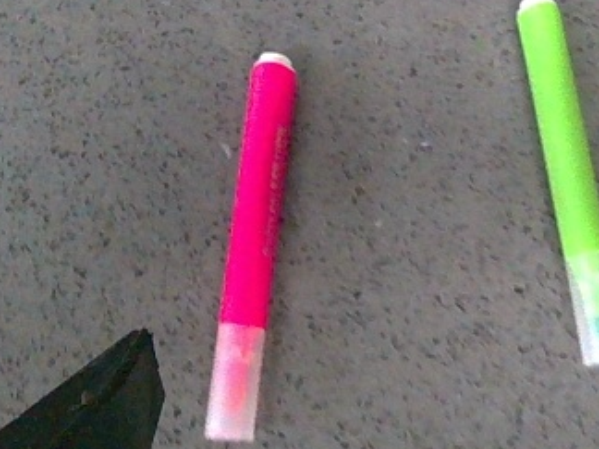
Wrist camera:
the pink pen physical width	1.4 centimeters
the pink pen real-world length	13.0 centimeters
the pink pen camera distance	25.7 centimeters
